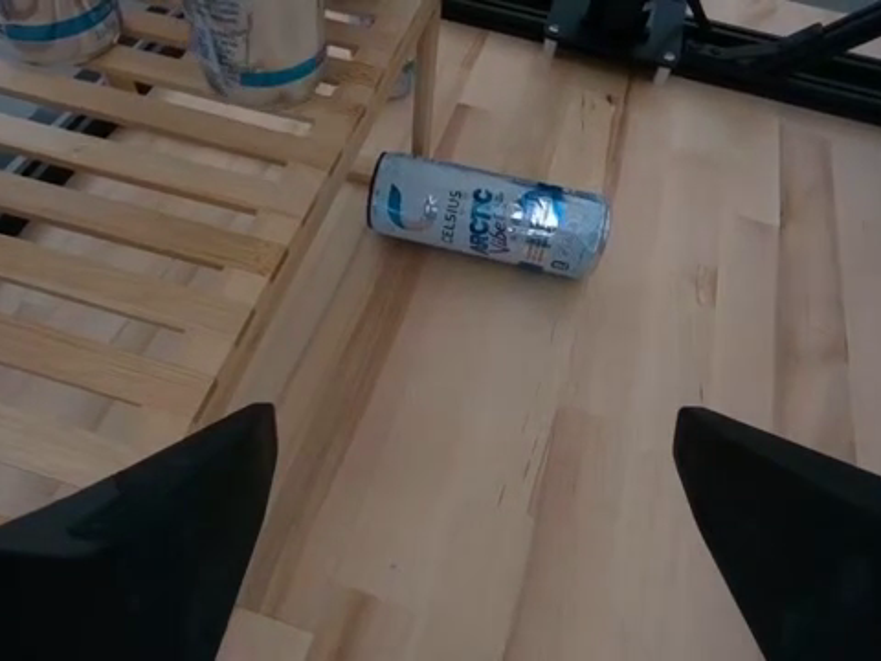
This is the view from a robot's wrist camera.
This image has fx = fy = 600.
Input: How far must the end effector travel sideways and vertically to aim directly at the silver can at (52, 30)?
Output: Left 16.3 cm, then up 9.0 cm
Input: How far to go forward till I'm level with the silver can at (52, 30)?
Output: Around 16.3 cm
